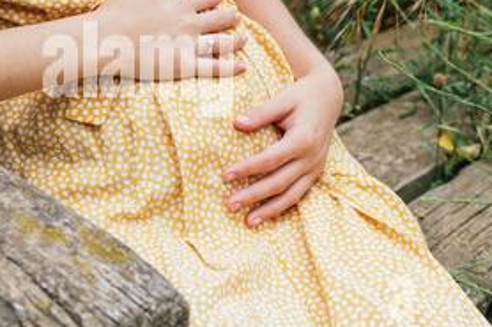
Q1. Is the separation between the surface at x=485, y=190 and the camera under 300 centimetres?
A1. yes

Q2. Camera distance of the wooden plank at pixel x=395, y=144? Roughly is fine. Spell it out.
A2. one hundred ninety-six centimetres

Q3. Estimate, in the real 3D scene, the distance from the wooden plank at pixel x=395, y=144 to the surface at x=36, y=117. Roughly is fine. Spell it out.
A3. seventy-five centimetres

Q4. What distance is there between the surface at x=308, y=255 and the surface at x=383, y=82? Roughly is fine. Spell it out.
A4. eighty-four centimetres

Q5. How far does the camera sit from the surface at x=308, y=255? Roughly is fine. Spell it out.
A5. one hundred thirty-two centimetres

